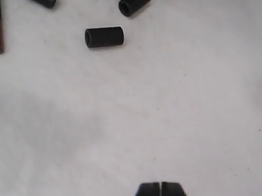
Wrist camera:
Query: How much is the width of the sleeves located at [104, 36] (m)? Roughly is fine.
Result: 0.02 m
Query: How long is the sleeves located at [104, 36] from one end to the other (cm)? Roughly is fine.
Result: 4 cm
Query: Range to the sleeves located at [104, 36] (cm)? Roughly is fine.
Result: 33 cm
